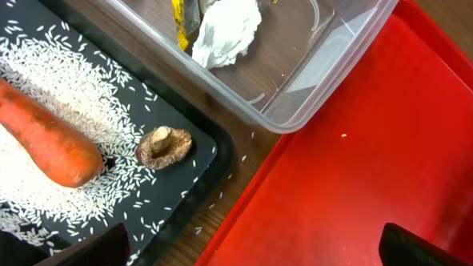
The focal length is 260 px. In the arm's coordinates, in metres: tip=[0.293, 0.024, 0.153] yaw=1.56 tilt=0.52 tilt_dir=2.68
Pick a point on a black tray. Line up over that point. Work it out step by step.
Black tray: pixel (178, 114)
Spot straight below the gripper: (214, 180)
Gap right in the image: about -0.034 m
Gap up in the image: about 0.062 m
Image right, in the arm's axes = (cos(yaw), sin(yaw)) = (cos(1.56), sin(1.56)) = (0.011, 1.000)
Image up, in the arm's axes = (-sin(yaw), cos(yaw)) = (-1.000, 0.011)
Move = gap right * image right + gap up * image up = -0.034 * (0.011, 1.000) + 0.062 * (-1.000, 0.011) = (-0.062, -0.033) m
Target = tip + move = (0.293, 0.024) + (-0.062, -0.033) = (0.231, -0.009) m
Length of the move = sqrt((-0.062)^2 + (-0.033)^2) = 0.070 m
Lined up before moving (within 0.02 m)? 0.070 >= 0.02, so no
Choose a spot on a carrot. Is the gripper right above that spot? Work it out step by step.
Carrot: pixel (65, 155)
Spot straight below the gripper: (214, 180)
Gap right in the image: about -0.111 m
Gap up in the image: about 0.025 m
Image right, in the arm's axes = (cos(yaw), sin(yaw)) = (cos(1.56), sin(1.56)) = (0.011, 1.000)
Image up, in the arm's axes = (-sin(yaw), cos(yaw)) = (-1.000, 0.011)
Move = gap right * image right + gap up * image up = -0.111 * (0.011, 1.000) + 0.025 * (-1.000, 0.011) = (-0.026, -0.111) m
Target = tip + move = (0.293, 0.024) + (-0.026, -0.111) = (0.267, -0.087) m
Length of the move = sqrt((-0.026)^2 + (-0.111)^2) = 0.114 m
Lined up (within 0.02 m)? 0.114 >= 0.02, so no
